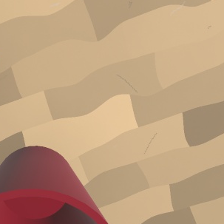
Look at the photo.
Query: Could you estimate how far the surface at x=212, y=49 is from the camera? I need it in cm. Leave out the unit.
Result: 26.6
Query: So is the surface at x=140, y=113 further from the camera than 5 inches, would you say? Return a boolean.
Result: true
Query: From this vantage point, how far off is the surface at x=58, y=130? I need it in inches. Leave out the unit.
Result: 10.1
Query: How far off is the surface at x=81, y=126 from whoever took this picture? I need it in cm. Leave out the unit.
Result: 25.9
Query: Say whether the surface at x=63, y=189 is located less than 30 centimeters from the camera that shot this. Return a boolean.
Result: true
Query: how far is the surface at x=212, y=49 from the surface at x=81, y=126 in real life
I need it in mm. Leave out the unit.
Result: 96
